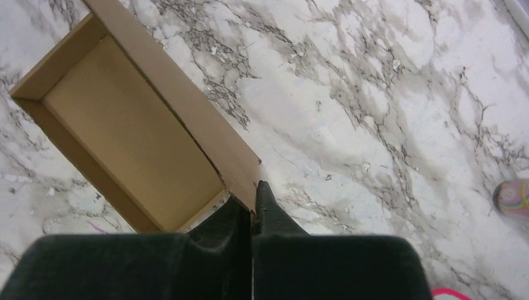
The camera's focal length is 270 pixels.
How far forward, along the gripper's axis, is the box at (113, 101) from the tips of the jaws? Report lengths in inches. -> 5.4 inches.
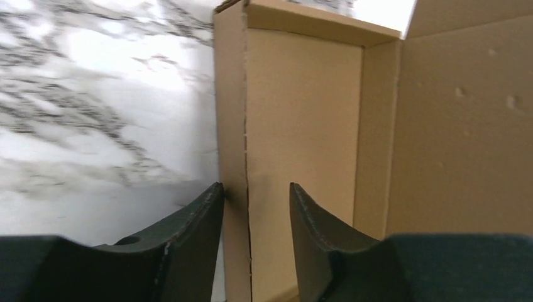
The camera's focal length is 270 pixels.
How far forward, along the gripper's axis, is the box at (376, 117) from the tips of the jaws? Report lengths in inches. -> 3.0 inches.
